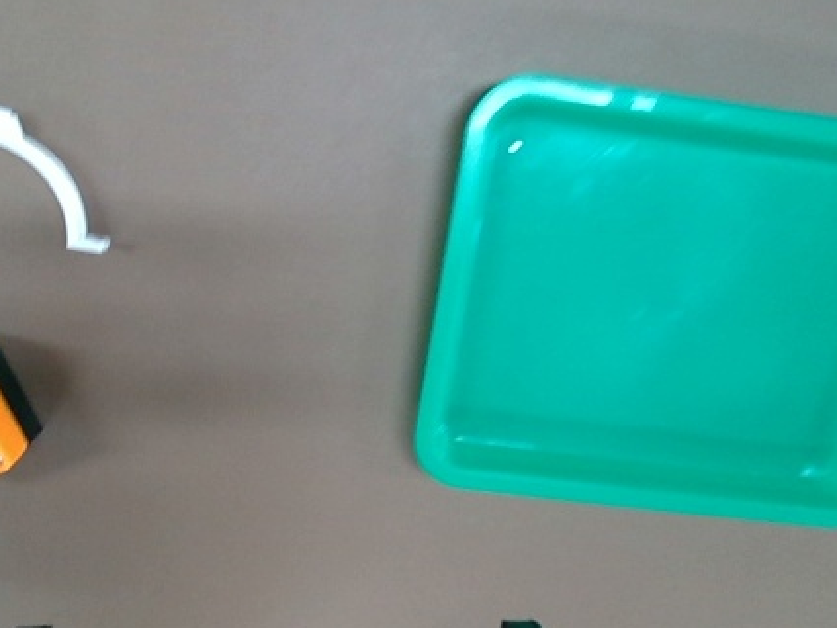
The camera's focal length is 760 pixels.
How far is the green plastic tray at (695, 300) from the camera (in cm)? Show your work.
Physical size ≈ 26.3 cm
Edges: (663, 510), (721, 103)
Apparent size = √((721 − 663)² + (510 − 103)²) = 411 px
Distance = focal length × physical size ÷ apparent size = 760 × 26.3 ÷ 411 = 48.6 cm
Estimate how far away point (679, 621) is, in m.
0.57
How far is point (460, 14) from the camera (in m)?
0.45
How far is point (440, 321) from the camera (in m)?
0.47
